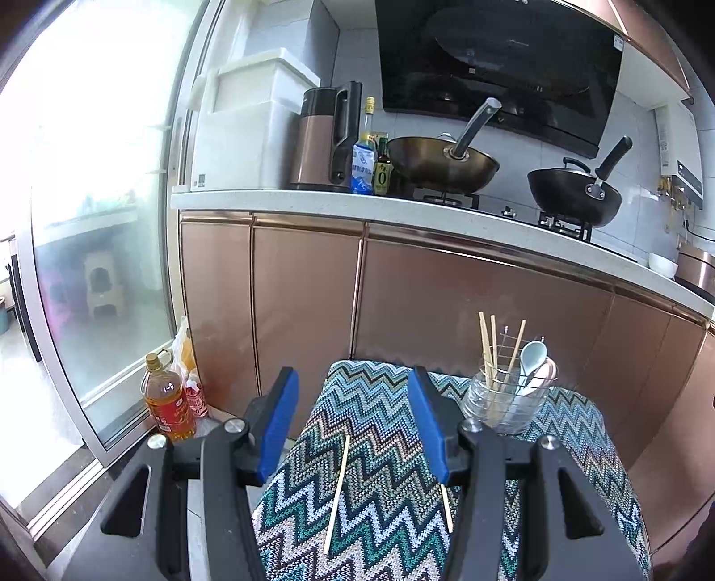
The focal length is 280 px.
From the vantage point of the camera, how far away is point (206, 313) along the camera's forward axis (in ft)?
2.320

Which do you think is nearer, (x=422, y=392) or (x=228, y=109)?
(x=422, y=392)

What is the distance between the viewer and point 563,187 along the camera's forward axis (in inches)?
20.50

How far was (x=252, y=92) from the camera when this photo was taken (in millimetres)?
484

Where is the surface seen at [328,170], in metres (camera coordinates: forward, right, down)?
(0.545, -0.055, -0.280)

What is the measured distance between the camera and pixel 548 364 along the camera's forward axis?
366mm

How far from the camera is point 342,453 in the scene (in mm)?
354

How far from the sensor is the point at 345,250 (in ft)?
1.772

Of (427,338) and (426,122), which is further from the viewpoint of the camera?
(426,122)

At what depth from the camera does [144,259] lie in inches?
30.02

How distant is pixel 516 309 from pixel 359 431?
1.242ft

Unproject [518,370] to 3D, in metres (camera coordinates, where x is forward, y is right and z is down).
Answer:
(0.397, 0.279, 0.119)

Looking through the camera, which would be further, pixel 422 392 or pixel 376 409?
pixel 376 409

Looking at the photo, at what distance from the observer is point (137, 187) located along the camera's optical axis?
2.094 feet

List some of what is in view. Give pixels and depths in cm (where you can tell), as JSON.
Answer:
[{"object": "clear glass jar", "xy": [507, 404]}, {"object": "pale blue spoon", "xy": [533, 360], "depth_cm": 38.5}, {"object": "zigzag-patterned cloth", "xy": [384, 447], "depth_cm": 37.0}, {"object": "oil bottle", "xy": [167, 404], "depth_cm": 67.0}]

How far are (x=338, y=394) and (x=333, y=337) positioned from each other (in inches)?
6.75

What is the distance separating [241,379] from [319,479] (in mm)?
539

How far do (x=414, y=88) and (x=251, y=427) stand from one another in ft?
3.587
